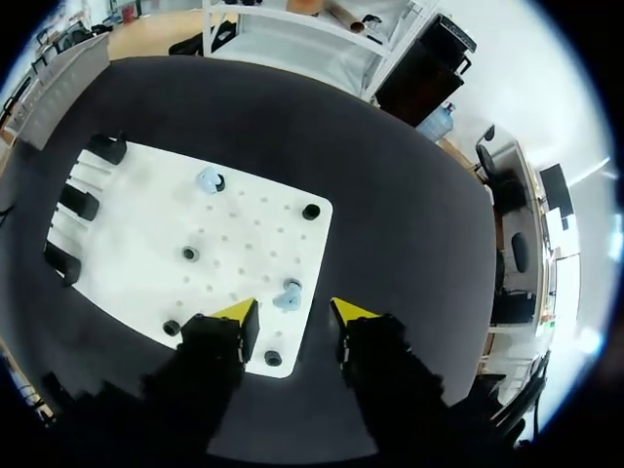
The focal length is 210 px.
Measure how much further back pixel [245, 135] is relative to pixel [258, 241]. I need it in centimetres. Number only.
2.5
Measure how much further back pixel [352, 180] is relative to pixel [329, 386]. I need it in centimetres. Number only.
5.7
What's the z-distance of pixel [389, 200] from the camera? I need it in centimetres. Number only.
21.0
Need depth of pixel [332, 150] from the camera. I need it in centimetres. Number only.
20.7
Estimate the camera's range to pixel [377, 194]. I need it in centimetres. Number only.
20.8
